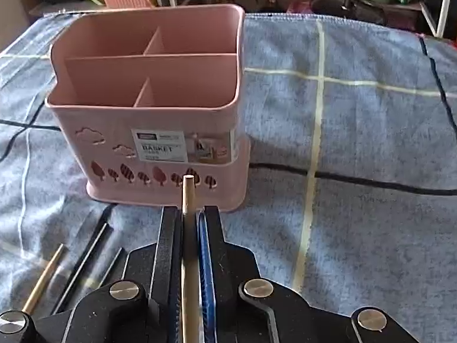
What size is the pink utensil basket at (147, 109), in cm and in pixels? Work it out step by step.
True size ≈ 16.9 cm
Edges: (143, 9), (151, 205)
Size in pixels = sqrt((151 - 143)^2 + (205 - 9)^2) = 196 px
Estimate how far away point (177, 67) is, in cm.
27.0
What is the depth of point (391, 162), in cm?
30.5
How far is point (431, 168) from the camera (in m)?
0.289
